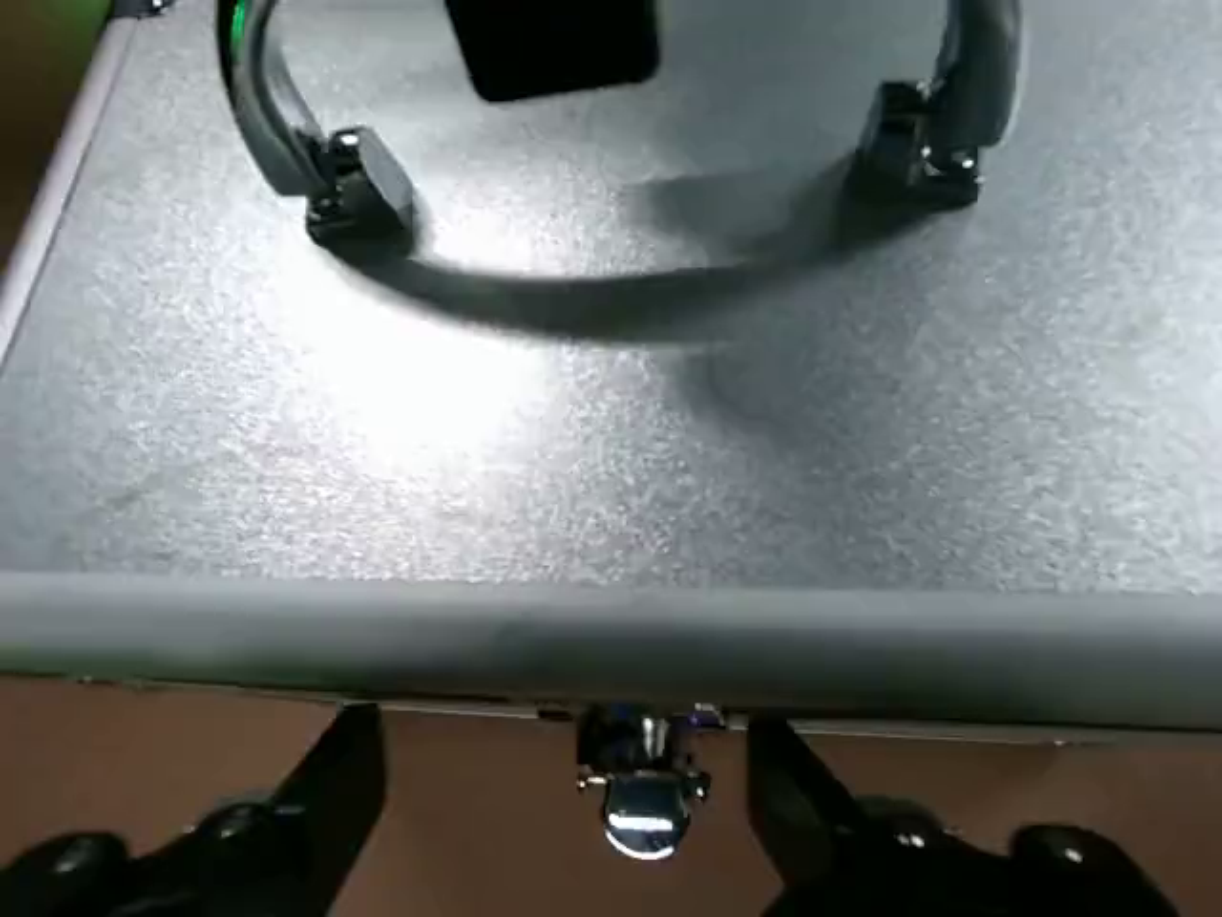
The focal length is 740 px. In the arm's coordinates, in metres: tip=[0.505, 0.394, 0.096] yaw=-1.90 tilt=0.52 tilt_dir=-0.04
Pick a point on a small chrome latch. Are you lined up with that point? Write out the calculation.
Small chrome latch: at (646, 801)
Spot straight below the gripper: (573, 720)
Error right in the picture ≈ 0.017 m
Error up in the picture ≈ -0.015 m
Picture right, in the arm's axes = (cos(yaw), sin(yaw)) = (cos(-1.90), sin(-1.90)) = (-0.323, -0.946)
Picture up, in the arm's axes = (-sin(yaw), cos(yaw)) = (0.946, -0.323)
Move = error right × picture right + error up × picture up = 0.017 × (-0.323, -0.946) + (-0.015) × (0.946, -0.323) = (-0.020, -0.011) m
New position = tip + move = (0.505, 0.394) + (-0.020, -0.011) = (0.485, 0.383) m
Length of the move = √((-0.020)² + (-0.011)²) = 0.023 m
Lined up (within 0.02 m)? 0.023 ≥ 0.02, so no
